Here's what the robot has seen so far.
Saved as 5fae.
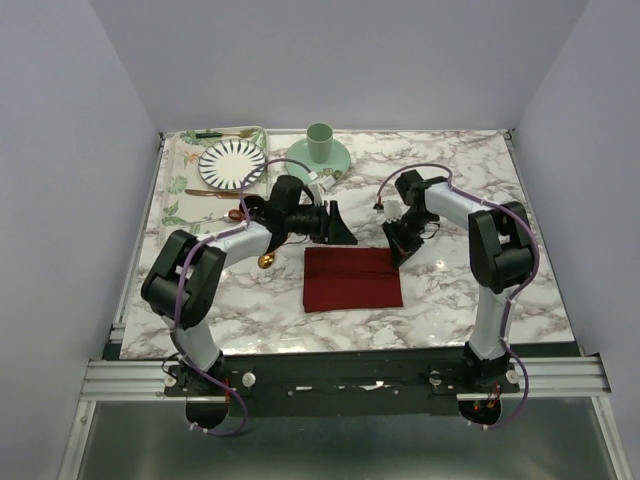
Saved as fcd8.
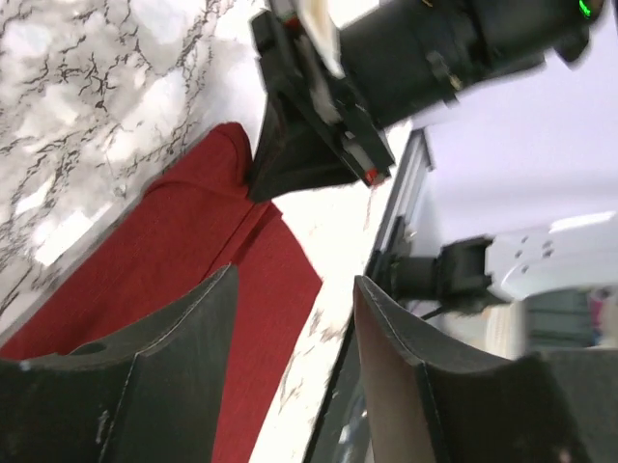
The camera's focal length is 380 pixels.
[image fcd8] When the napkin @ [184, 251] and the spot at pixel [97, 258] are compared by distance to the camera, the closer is the spot at pixel [97, 258].
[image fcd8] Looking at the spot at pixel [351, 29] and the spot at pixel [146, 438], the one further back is the spot at pixel [351, 29].
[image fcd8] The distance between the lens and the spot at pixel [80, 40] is 17 centimetres.
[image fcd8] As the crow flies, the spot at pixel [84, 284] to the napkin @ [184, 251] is 6 centimetres.
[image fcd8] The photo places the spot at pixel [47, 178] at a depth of 16 centimetres.
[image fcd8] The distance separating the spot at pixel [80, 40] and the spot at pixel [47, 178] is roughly 7 centimetres.
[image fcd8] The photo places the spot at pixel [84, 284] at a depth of 16 centimetres.
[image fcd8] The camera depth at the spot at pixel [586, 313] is 224 centimetres.
